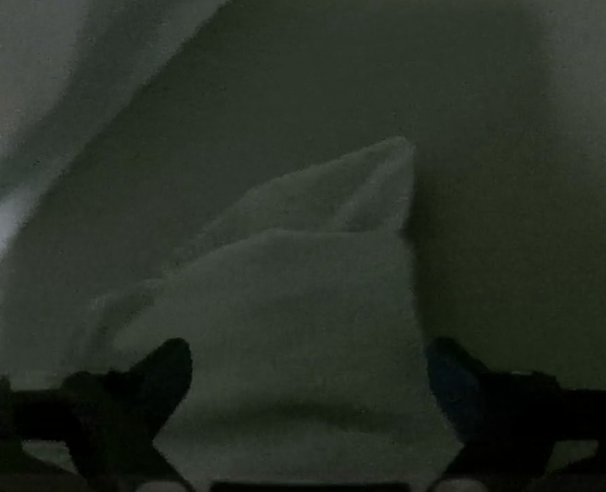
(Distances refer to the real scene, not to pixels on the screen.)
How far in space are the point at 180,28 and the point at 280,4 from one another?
180mm

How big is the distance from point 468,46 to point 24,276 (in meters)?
0.551

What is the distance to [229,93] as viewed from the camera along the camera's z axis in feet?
1.124

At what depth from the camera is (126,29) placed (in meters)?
0.475

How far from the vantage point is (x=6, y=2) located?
1.333 ft

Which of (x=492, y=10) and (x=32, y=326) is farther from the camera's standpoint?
(x=32, y=326)

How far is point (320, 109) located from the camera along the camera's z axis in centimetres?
26.0

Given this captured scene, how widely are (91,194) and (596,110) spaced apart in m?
0.452

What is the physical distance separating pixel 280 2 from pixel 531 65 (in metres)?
0.237

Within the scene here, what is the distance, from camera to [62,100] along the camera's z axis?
20.64 inches

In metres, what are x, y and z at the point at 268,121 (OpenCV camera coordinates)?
(-0.020, -0.073, 0.290)

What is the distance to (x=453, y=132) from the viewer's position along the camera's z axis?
0.191 metres

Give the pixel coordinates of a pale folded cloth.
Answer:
(305, 294)

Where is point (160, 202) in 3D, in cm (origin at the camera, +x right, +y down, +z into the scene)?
(-10.1, -3.0, 34.9)

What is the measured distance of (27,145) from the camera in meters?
0.564

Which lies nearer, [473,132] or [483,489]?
[483,489]

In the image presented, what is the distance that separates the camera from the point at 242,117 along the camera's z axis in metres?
0.315

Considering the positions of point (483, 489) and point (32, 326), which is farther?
point (32, 326)
